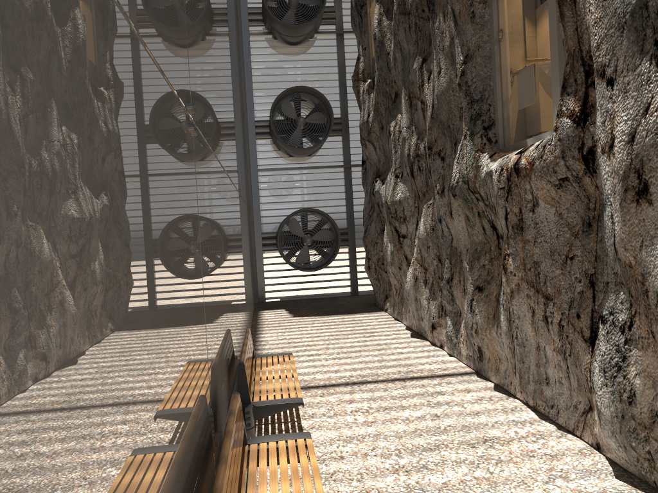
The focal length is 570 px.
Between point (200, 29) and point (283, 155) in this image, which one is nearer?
point (200, 29)

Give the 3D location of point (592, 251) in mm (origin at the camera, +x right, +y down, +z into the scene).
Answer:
(2081, 43, 4507)

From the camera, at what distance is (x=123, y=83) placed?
163 cm

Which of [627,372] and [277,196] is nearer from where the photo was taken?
[627,372]

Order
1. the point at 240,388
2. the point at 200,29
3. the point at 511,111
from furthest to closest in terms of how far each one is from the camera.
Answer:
the point at 511,111 > the point at 240,388 > the point at 200,29

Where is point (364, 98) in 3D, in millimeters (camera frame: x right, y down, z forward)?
(788, -3333, 12823)

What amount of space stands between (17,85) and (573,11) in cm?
454

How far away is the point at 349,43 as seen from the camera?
15766 millimetres

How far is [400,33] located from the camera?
9395mm

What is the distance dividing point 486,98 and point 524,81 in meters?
0.47

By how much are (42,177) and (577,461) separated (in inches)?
174

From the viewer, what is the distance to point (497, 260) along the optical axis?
6.43 metres

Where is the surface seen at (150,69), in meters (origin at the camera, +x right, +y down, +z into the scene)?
(-0.65, -0.64, 2.07)

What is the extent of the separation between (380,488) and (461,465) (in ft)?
2.36

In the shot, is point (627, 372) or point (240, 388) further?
point (240, 388)

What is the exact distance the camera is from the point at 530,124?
20.1 feet

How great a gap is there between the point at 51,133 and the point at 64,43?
0.22 metres

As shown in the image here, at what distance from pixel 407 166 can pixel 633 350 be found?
248 inches

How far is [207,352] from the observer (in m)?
3.34

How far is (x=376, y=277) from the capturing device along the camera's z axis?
42.2 feet

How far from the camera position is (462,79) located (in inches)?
257

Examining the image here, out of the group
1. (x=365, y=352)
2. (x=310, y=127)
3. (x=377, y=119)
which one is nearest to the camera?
(x=365, y=352)

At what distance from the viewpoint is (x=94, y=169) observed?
1.30 metres
